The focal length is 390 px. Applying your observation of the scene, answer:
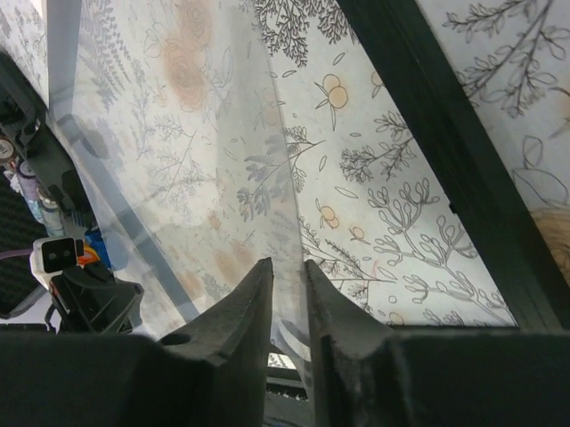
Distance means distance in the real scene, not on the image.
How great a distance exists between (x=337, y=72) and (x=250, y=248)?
0.166 metres

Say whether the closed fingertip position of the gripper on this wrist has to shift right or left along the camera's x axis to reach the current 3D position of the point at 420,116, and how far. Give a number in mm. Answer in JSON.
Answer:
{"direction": "right", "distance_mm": 47}

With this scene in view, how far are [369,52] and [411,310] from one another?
0.129 meters

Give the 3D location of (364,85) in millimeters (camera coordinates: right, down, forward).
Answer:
(32, -51, 153)

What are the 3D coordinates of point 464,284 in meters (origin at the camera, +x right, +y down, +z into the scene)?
(0.078, 0.031, 0.166)

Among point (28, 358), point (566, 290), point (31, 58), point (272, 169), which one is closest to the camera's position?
point (28, 358)

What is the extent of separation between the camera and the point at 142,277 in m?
0.588

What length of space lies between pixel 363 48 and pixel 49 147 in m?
0.536

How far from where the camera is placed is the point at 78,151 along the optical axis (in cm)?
50.1

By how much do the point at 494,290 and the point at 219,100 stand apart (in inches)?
6.88

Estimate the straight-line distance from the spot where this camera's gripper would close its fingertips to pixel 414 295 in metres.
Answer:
0.080

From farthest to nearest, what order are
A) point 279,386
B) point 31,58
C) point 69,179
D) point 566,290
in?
point 69,179 > point 31,58 > point 279,386 > point 566,290

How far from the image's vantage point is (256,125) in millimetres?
216

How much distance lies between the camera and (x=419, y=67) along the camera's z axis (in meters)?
0.128

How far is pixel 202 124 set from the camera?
0.838ft

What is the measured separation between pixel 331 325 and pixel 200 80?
19.3cm

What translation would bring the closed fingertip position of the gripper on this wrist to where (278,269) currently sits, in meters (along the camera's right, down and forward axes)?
(-0.005, 0.020, 0.130)

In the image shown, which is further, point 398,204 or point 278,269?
point 278,269

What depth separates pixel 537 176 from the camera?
12.3 cm

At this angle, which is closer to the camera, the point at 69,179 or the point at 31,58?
the point at 31,58

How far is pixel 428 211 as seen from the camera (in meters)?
0.161

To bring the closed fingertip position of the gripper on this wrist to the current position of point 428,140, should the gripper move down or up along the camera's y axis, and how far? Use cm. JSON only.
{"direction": "up", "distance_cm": 4.6}

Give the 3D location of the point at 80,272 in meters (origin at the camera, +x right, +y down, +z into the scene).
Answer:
(-0.251, 0.073, 0.472)

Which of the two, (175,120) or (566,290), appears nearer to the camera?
(566,290)

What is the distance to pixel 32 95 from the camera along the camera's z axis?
1.682ft

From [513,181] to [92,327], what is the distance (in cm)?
45.8

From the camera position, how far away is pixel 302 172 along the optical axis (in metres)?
0.206
